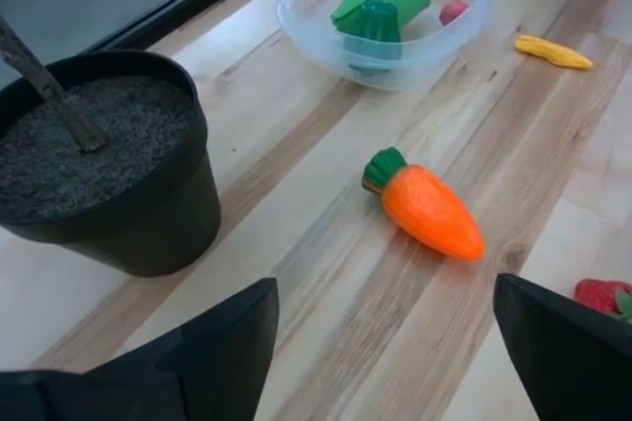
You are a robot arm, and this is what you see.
Am I right that the carrot located at (429,211) is wider than 9 cm? no
How long is the carrot located at (429,211) physically in centimeters? Digits only. 9.2
what is distance of the carrot located at (429,211) to the camera
Give it in centimeters. Digits only. 24.0
